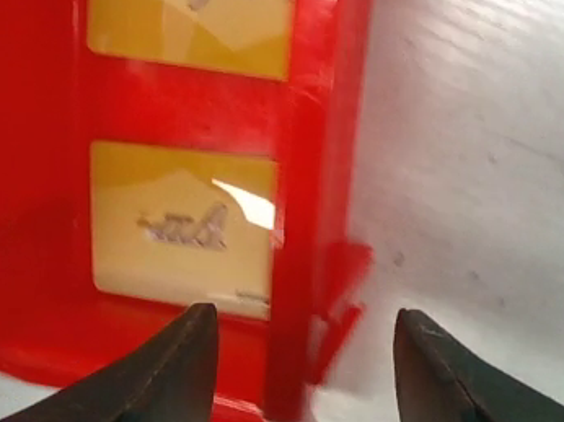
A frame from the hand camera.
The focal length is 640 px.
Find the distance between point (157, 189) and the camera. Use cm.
21.1 cm

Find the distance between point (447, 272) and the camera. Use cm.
19.7 cm

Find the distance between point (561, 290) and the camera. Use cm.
18.7 cm

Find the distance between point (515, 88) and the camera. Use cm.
18.0 cm

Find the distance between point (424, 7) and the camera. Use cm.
18.3 cm

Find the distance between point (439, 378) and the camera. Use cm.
9.5 cm

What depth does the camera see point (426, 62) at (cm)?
18.6 cm

